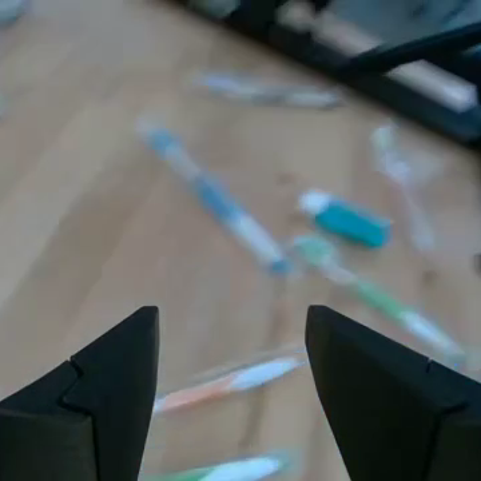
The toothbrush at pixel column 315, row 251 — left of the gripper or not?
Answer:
no
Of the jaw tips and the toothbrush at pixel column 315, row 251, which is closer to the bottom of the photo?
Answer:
the jaw tips
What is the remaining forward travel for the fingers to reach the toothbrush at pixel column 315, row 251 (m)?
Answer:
0.28 m
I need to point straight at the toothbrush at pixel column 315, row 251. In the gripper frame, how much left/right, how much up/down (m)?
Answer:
0.10 m right and 0.09 m down
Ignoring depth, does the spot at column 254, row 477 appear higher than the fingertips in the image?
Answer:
no
